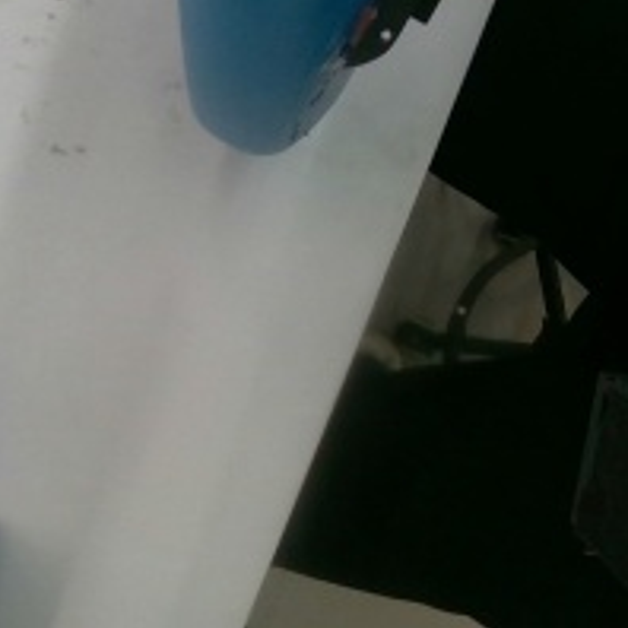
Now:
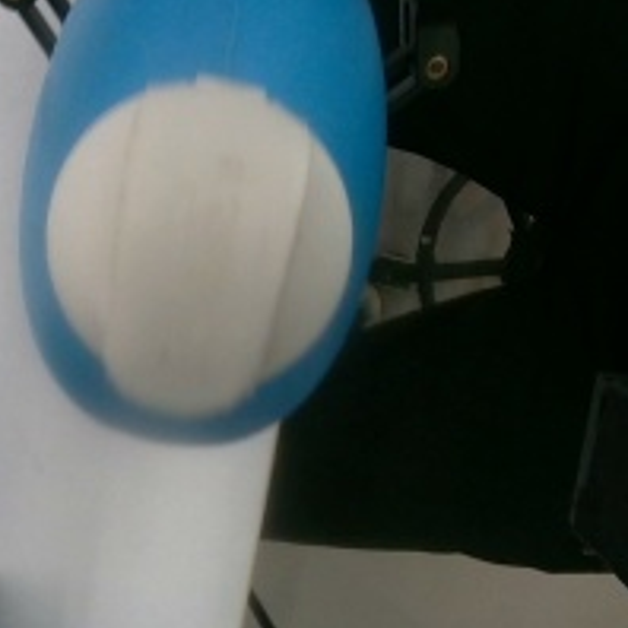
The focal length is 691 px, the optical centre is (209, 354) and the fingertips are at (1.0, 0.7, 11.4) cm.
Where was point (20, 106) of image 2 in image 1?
[145, 54]
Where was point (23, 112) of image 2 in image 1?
[147, 60]
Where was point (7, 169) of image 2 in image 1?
[118, 113]
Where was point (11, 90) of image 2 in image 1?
[139, 37]
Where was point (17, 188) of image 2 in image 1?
[123, 136]
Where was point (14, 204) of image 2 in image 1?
[116, 151]
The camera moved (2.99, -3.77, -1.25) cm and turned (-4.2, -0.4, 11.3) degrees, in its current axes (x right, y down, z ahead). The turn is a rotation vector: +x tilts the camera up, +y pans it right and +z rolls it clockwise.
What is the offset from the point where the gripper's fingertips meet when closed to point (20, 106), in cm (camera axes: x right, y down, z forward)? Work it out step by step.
Same point in image 1: (145, 54)
Lens distortion: small
Corrected for the turn = (145, 54) rotated by (4.2, 0.4, -11.3) degrees = (83, 11)
Shift in y = 11 - 106 = -95 px
Pixels from centre = 11 - 354 = -343 px
Depth = (focal length * move down - pixels from centre * move ahead) / shift = (691 * (-3.77) - (-343) * (-1.25)) / (-95) = (-2605.07 - 428.75) / (-95) = -3033.82 / (-95) = 31.9 cm
Right of the camera = (x - centre x) * depth / focal length = (20 - 209) * 31.9 / 691 = -8.7 cm
Down from the camera = (y - centre y) * depth / focal length = (106 - 354) * 31.9 / 691 = -11.4 cm
Offset = (right, down, depth) - fingertips = (-8.7, -11.4, 31.9) - (1.0, 0.7, 11.4) = (-9.7, -12.1, 20.5) cm
Would the fingertips close on that exact spot? no
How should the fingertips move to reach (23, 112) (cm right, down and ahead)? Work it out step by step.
Same point in image 1: (147, 60)
Lens distortion: small
Corrected for the turn = (147, 60) rotated by (4.2, 0.4, -11.3) degrees = (86, 17)
Shift in y = 17 - 112 = -95 px
Pixels from centre = 17 - 354 = -337 px
Depth = (focal length * move down - pixels from centre * move ahead) / shift = (691 * (-3.77) - (-337) * (-1.25)) / (-95) = (-2605.07 - 421.25) / (-95) = -3026.32 / (-95) = 31.9 cm
Right of the camera = (x - centre x) * depth / focal length = (23 - 209) * 31.9 / 691 = -8.6 cm
Down from the camera = (y - centre y) * depth / focal length = (112 - 354) * 31.9 / 691 = -11.2 cm
Offset = (right, down, depth) - fingertips = (-8.6, -11.2, 31.9) - (1.0, 0.7, 11.4) = (-9.6, -11.9, 20.5) cm
Would the fingertips close on that exact spot? no
